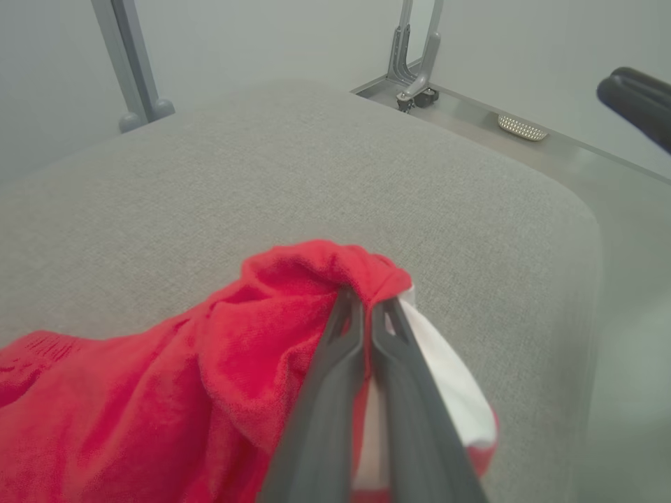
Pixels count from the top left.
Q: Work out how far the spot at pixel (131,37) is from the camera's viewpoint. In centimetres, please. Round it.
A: Looking through the camera, the spot at pixel (131,37) is about 61 cm away.
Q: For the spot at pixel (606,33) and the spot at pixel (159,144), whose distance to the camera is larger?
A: Of the spot at pixel (606,33) and the spot at pixel (159,144), the more remote from the camera is the spot at pixel (606,33).
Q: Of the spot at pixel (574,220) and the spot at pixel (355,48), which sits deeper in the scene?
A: Out of the spot at pixel (574,220) and the spot at pixel (355,48), the one further from the camera is the spot at pixel (355,48).
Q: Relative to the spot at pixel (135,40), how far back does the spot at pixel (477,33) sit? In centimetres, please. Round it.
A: Compared with the spot at pixel (135,40), the spot at pixel (477,33) is farther from the lens by 38 cm.
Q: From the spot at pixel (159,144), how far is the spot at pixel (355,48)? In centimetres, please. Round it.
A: The actual distance between the spot at pixel (159,144) and the spot at pixel (355,48) is close to 96 cm.
